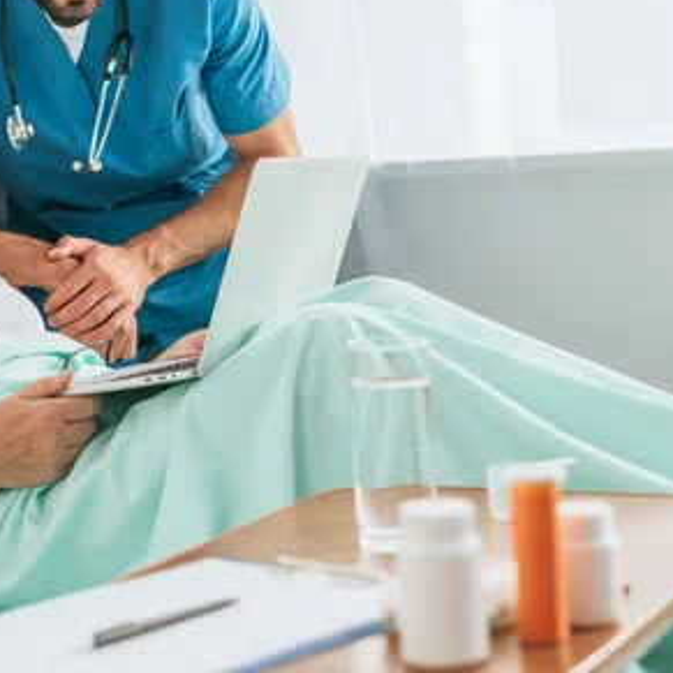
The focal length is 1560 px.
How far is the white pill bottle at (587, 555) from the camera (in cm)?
82.3
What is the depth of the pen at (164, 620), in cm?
78.1
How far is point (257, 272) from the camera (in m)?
1.419
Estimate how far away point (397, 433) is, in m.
0.997
